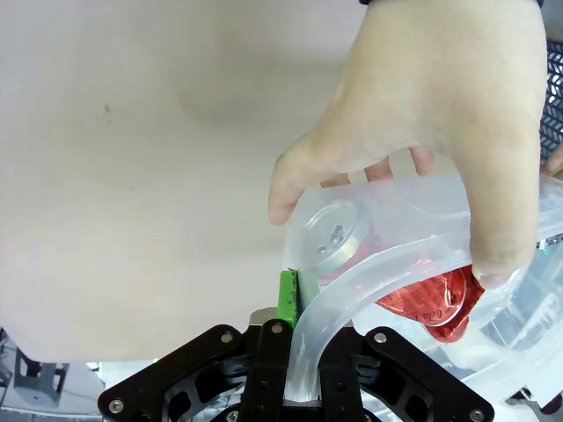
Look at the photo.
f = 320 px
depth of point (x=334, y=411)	0.07 metres
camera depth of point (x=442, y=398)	0.08 metres
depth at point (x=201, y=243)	0.38 metres
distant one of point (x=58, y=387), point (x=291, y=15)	Point (x=58, y=387)
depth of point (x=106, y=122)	0.28 metres
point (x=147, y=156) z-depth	0.31 metres
